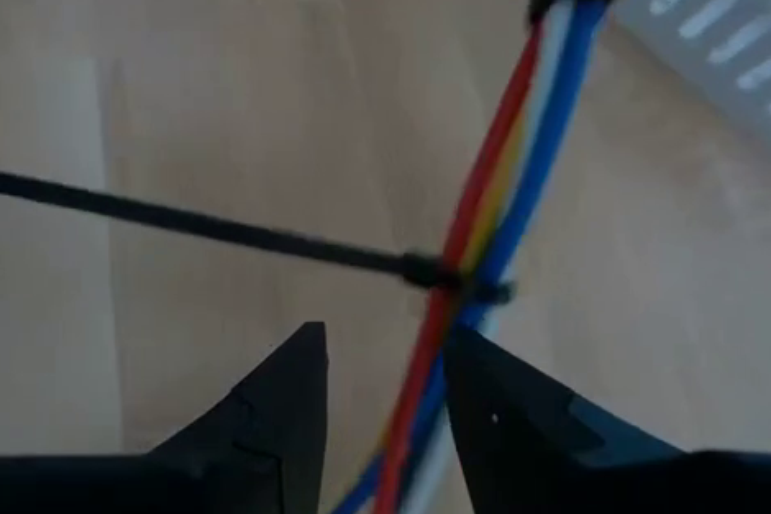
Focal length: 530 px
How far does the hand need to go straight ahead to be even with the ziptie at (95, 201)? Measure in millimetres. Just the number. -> 58
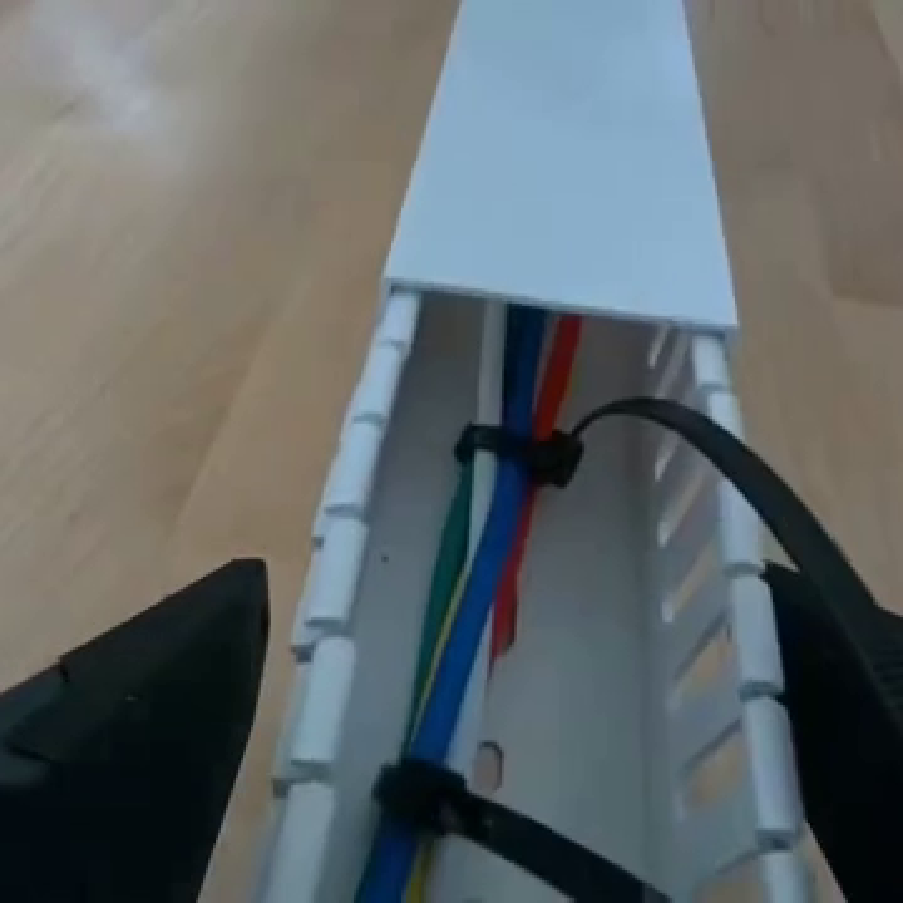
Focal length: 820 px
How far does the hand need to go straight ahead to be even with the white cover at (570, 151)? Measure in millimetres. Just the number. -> 54
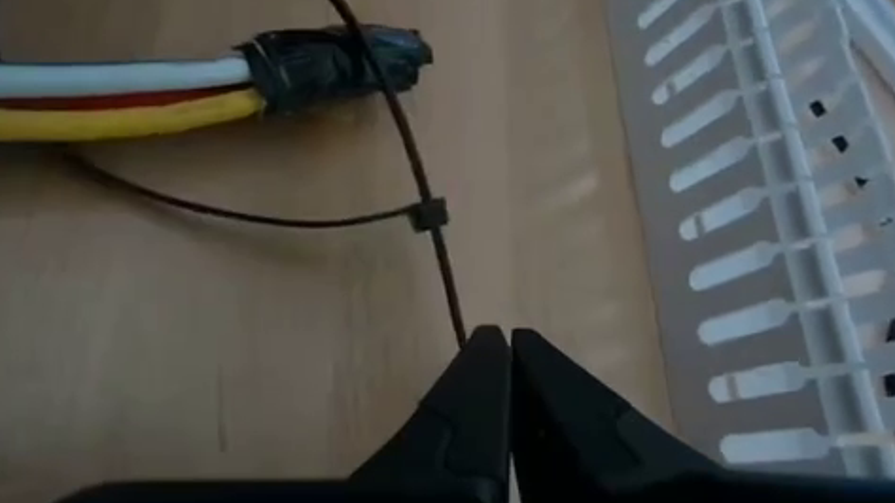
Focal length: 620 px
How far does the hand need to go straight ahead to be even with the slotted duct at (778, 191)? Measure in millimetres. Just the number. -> 57
